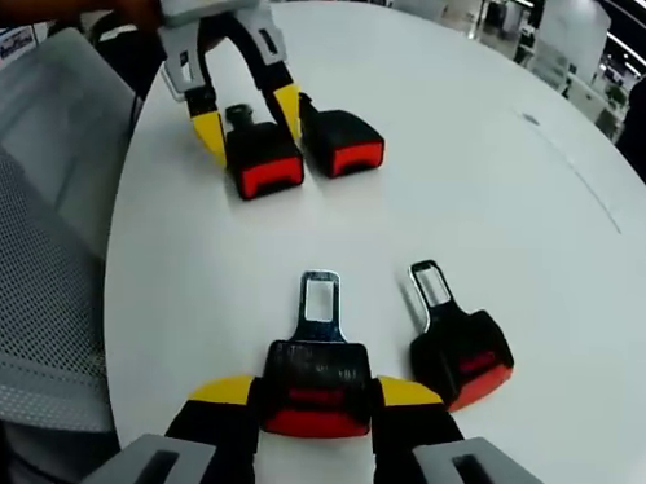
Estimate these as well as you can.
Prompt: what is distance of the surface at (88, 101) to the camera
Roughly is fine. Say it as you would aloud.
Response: twenty-three centimetres

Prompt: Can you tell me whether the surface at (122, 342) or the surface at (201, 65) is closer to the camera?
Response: the surface at (122, 342)

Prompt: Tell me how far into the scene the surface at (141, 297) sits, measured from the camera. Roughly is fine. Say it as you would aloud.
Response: sixteen centimetres

